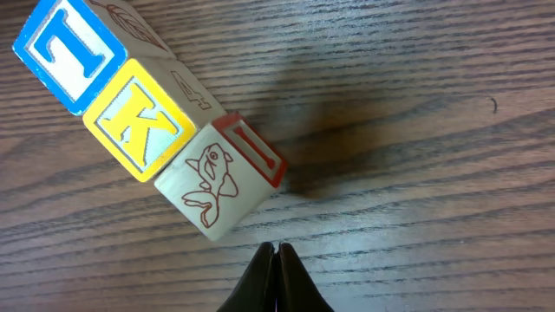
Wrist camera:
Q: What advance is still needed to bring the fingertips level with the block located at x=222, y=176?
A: Approx. 0.6cm.
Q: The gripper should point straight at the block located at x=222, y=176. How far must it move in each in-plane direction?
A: 1.7cm to the left and 2.8cm up.
